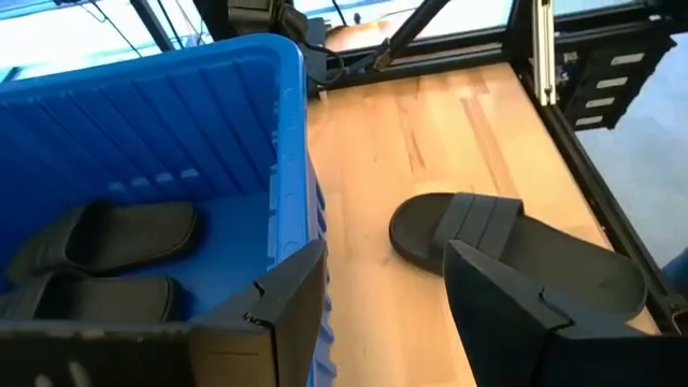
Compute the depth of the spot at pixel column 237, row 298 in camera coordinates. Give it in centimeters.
6.8 cm
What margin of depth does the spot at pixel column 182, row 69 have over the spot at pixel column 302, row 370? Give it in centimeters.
22.9 cm
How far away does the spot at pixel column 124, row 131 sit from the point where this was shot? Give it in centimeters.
36.5 cm
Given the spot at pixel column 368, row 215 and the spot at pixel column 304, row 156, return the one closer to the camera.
the spot at pixel column 304, row 156
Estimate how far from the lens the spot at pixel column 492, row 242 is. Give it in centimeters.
32.7 cm
